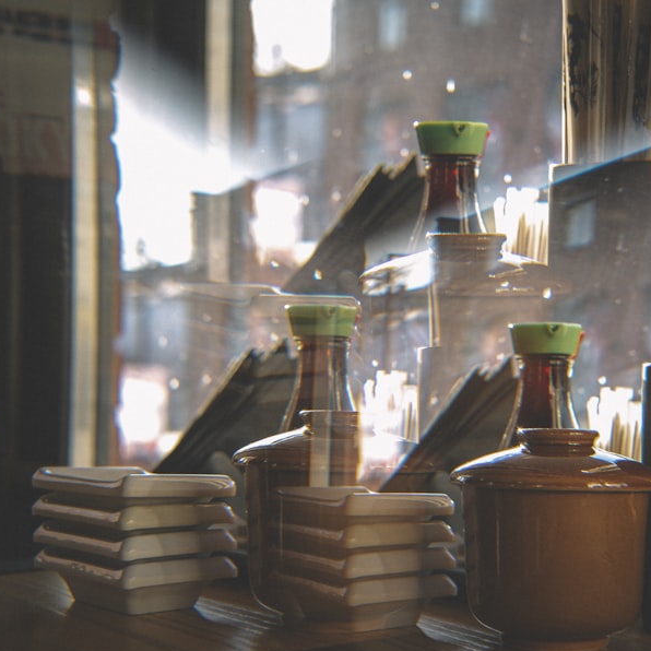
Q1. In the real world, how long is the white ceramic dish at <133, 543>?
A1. 104 millimetres.

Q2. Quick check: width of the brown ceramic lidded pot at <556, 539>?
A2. 100 millimetres.

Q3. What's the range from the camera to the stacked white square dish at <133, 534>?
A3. 864 millimetres.

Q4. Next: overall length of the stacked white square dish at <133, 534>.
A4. 105 millimetres.

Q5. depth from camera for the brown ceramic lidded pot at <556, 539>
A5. 760 millimetres.

